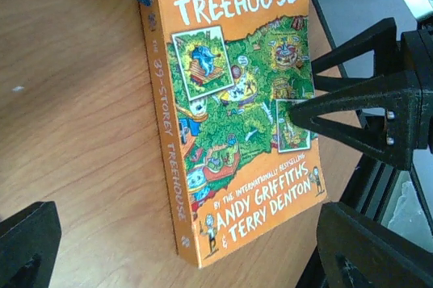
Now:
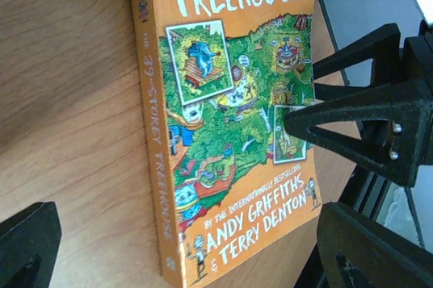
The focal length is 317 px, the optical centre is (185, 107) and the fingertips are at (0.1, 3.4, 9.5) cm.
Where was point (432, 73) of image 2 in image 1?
[422, 64]
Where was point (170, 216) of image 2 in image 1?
[183, 198]
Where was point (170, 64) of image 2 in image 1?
[176, 65]
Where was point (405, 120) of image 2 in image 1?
[397, 108]
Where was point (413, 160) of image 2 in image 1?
[407, 145]
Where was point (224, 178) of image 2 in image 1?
[230, 164]
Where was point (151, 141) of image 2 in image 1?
[163, 133]
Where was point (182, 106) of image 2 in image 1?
[189, 101]
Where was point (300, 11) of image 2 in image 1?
[296, 13]
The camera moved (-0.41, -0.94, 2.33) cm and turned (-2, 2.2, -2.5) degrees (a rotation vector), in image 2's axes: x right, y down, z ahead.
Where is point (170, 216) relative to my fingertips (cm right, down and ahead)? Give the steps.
In image 1: (183, 198)
Lens distortion: small
Without the rotation = (183, 198) rotated by (2, -2.2, 2.5) degrees = (167, 186)
Shift in y = 186 - 216 = -30 px
Pixels from centre = 186 - 107 = 79 px
Depth = (focal length · move down - pixels from centre · move ahead) / shift = (317 · (-0.94) - 79 · 2.33) / (-30) = (-297.98 - 184.07) / (-30) = -482.05 / (-30) = 16.1 cm
Right of the camera = (x - centre x) · depth / focal length = (170 - 185) · 16.1 / 317 = -0.8 cm
Down from the camera = (y - centre y) · depth / focal length = (216 - 107) · 16.1 / 317 = 5.5 cm
Offset = (right, down, depth) - fingertips = (-0.8, 5.5, 16.1) - (0.1, 3.4, 9.5) = (-0.9, 2.1, 6.6) cm
Would the fingertips close on that exact spot? no
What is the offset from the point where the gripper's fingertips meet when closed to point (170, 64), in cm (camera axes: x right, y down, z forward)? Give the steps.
In image 1: (176, 65)
Lens distortion: small
Without the rotation = (176, 65) rotated by (2, -2.2, 2.5) degrees = (166, 53)
Shift in y = 53 - 64 = -11 px
Pixels from centre = 53 - 107 = -54 px
Depth = (focal length · move down - pixels from centre · move ahead) / shift = (317 · (-0.94) - (-54) · 2.33) / (-11) = (-297.98 - (-125.82)) / (-11) = -172.16 / (-11) = 15.7 cm
Right of the camera = (x - centre x) · depth / focal length = (170 - 185) · 15.7 / 317 = -0.7 cm
Down from the camera = (y - centre y) · depth / focal length = (64 - 107) · 15.7 / 317 = -2.1 cm
Offset = (right, down, depth) - fingertips = (-0.7, -2.1, 15.7) - (0.1, 3.4, 9.5) = (-0.8, -5.5, 6.2) cm
Would the fingertips close on that exact spot? no
